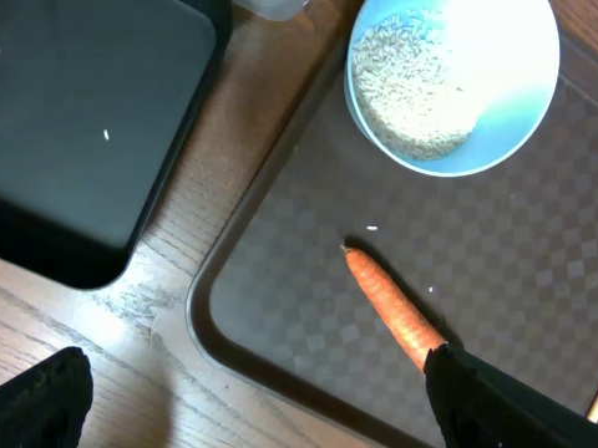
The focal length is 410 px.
Bucketing x into two bins where bin 0 is the left half, which does the part of the pale-blue bowl at (454, 82) fall in, column 1 or column 0?
column 1

Would a small pan to the right move the pale-blue bowl at (454, 82) closer to the edge of the picture?
no

